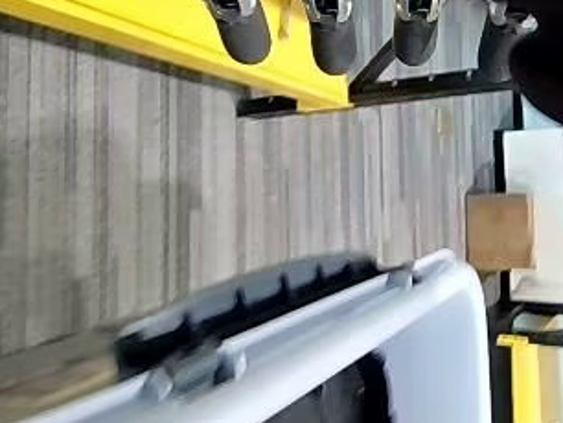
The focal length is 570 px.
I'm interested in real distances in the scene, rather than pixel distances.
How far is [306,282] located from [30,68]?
1.387 ft

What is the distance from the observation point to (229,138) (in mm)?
784

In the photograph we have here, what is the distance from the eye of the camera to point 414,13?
159mm

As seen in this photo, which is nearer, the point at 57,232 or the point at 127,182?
the point at 57,232

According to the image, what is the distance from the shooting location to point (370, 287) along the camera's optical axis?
0.30 meters

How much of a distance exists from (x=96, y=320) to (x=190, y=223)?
0.522ft

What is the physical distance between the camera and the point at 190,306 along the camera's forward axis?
0.718 feet

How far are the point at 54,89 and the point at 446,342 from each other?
44.1cm

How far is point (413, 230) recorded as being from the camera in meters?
1.21

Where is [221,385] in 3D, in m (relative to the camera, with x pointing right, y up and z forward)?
(-0.017, -0.053, 0.183)

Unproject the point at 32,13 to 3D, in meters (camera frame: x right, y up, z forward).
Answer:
(-0.178, 0.144, 0.444)

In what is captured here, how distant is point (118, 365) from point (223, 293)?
58mm

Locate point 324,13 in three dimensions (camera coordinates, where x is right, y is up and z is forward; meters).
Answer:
(0.012, 0.057, 0.162)

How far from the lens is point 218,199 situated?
2.511 feet

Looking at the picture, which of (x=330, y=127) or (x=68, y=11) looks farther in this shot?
(x=330, y=127)

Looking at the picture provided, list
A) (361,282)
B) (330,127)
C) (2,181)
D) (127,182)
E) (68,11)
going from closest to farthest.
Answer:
(361,282), (68,11), (2,181), (127,182), (330,127)

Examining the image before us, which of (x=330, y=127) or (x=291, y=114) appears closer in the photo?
(x=291, y=114)

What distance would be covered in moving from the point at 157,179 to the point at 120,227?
2.88 inches

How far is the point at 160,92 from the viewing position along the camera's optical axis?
0.69m

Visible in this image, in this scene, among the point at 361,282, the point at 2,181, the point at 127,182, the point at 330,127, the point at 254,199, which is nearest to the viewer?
the point at 361,282

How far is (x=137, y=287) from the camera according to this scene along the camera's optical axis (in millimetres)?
663

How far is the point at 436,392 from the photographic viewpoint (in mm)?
407

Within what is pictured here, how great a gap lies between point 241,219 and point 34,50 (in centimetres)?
32.8
